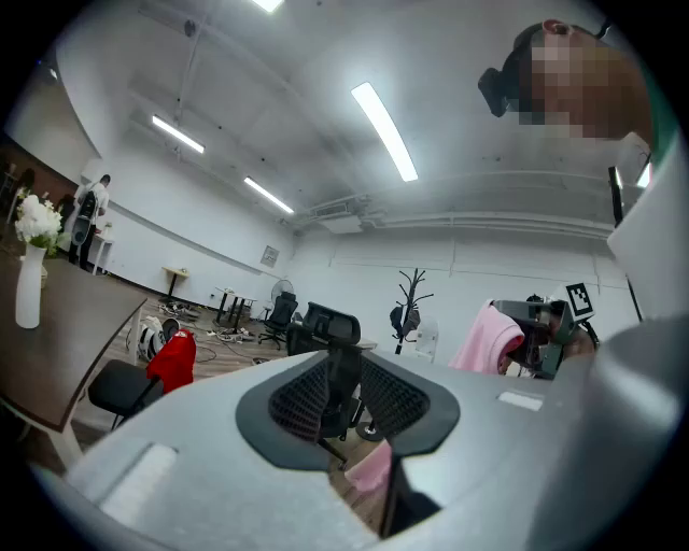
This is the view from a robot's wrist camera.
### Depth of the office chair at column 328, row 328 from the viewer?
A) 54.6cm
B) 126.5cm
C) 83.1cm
C

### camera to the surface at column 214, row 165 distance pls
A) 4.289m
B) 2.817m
B

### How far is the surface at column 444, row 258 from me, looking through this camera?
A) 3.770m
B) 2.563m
B

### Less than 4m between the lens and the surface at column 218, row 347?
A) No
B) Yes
B

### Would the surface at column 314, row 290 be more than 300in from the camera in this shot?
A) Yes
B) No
B

